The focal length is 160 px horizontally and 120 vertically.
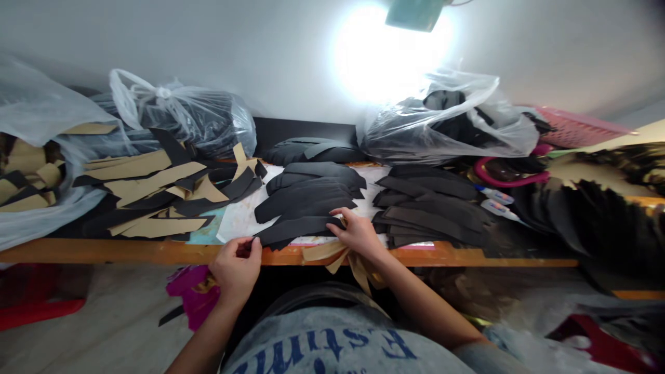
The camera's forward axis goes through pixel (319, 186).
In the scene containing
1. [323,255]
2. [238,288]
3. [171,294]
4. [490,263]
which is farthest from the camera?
[171,294]

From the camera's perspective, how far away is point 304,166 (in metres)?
0.434

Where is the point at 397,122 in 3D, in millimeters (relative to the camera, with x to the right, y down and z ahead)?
(165, -180, 348)

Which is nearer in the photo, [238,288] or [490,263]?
[238,288]

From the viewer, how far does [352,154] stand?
0.493 meters

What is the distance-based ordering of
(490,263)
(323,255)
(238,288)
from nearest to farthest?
(238,288) → (323,255) → (490,263)

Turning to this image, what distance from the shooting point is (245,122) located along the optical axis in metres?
0.434

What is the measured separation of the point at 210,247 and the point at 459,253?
550mm

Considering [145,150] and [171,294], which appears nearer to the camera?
[145,150]

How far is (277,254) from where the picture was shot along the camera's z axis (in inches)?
13.32

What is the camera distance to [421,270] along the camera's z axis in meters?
1.040

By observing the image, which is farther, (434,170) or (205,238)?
(434,170)

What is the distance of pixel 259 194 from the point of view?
1.356ft

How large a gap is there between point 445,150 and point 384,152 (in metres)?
0.128

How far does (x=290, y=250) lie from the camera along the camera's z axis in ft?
1.130

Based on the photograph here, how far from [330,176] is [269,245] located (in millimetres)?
255

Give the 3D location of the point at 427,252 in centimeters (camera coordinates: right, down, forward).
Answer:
(24.5, 20.1, 37.2)

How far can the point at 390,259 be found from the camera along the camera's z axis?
11.13 inches

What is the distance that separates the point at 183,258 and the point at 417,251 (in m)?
0.494

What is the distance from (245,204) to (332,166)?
0.853 ft

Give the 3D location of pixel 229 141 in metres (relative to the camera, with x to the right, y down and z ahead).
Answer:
(-0.232, -0.152, 0.417)

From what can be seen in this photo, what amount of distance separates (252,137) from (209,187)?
21.5 cm

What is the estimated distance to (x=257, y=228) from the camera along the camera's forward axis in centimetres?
36.4
